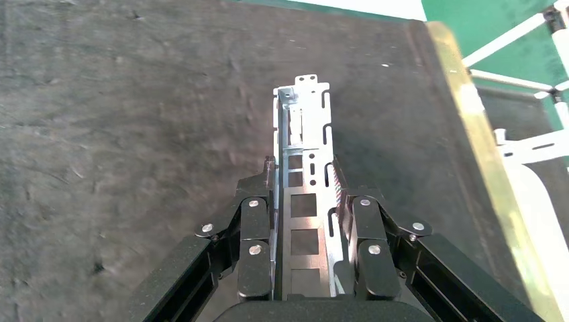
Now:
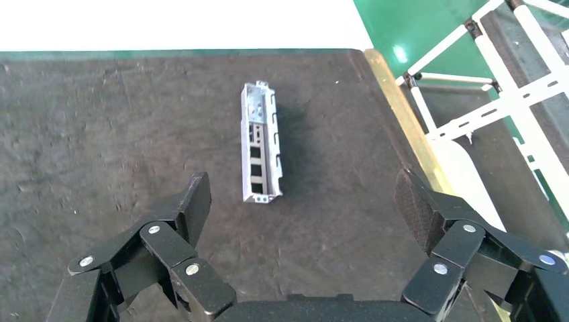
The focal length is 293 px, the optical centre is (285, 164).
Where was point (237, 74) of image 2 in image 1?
[228, 32]
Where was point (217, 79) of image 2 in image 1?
[194, 37]
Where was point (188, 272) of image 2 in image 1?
on the gripper
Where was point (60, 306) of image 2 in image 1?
on the gripper
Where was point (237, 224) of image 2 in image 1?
hidden
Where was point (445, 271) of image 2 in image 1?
on the gripper
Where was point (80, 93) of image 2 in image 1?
out of view
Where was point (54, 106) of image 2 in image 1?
out of view
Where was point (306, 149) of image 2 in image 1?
hidden
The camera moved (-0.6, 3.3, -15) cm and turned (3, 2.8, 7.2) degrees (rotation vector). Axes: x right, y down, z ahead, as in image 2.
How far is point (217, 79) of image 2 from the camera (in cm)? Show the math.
Same point in image 1: (194, 37)
Lens distortion: small
Without the rotation = (194, 37) rotated by (-3, -2.8, -7.2) degrees = (166, 66)
Disparity in x = 166 − 217 = -51 px
Pixels from centre = 166 − 285 = -119 px
Depth = (focal length × move right − pixels from centre × move ahead) / disparity = (293 × (-0.6) − (-119) × (-15)) / (-51) = (-175.8 − 1785) / (-51) = -1960.8 / (-51) = 38.4 cm
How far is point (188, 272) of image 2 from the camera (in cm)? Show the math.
Same point in image 1: it moves with the camera, so can't triangulate
Estimated depth ≈ 8.3 cm
